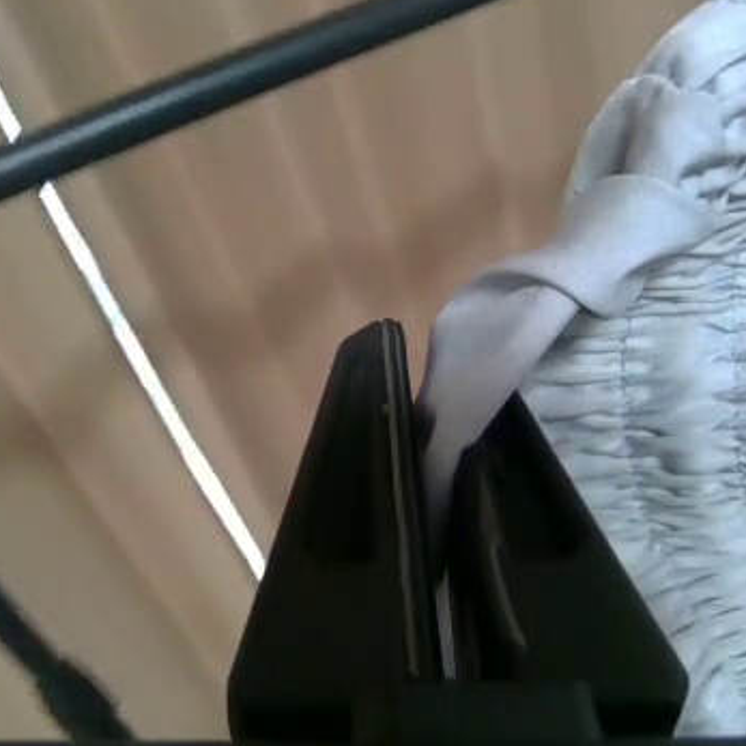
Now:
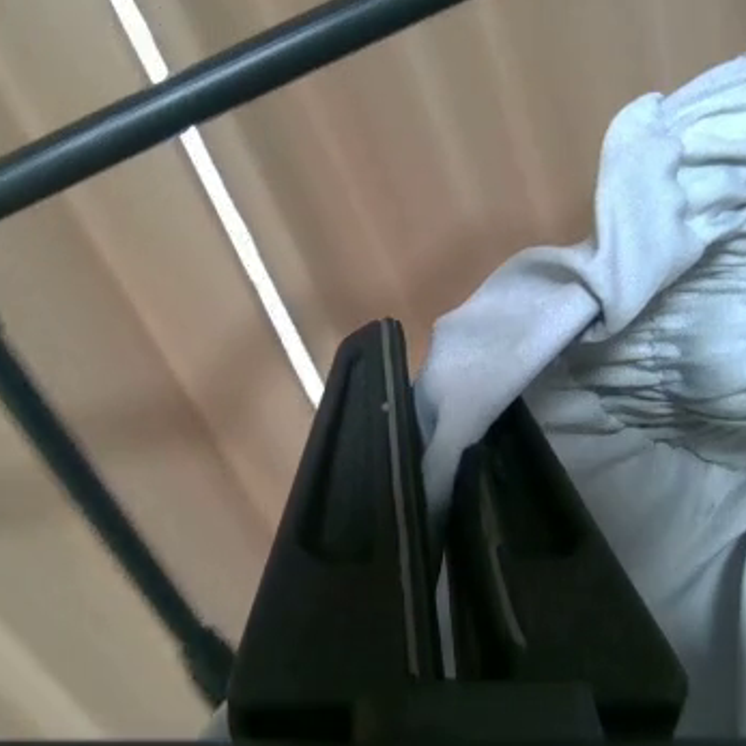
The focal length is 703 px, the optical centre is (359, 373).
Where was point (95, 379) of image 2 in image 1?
out of view
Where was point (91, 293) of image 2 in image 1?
out of view
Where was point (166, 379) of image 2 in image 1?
[6, 402]
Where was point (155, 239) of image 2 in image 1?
out of view
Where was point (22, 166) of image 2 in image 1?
out of view
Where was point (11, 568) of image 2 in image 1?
out of view
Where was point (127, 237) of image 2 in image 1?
out of view
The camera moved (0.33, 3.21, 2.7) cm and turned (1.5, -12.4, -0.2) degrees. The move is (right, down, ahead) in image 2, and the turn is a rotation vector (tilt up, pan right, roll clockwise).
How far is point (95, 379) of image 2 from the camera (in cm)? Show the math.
Same point in image 1: out of view, so can't triangulate
Depth ≈ 56.5 cm
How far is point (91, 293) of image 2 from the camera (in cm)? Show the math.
Same point in image 1: out of view, so can't triangulate
Depth ≈ 52.4 cm
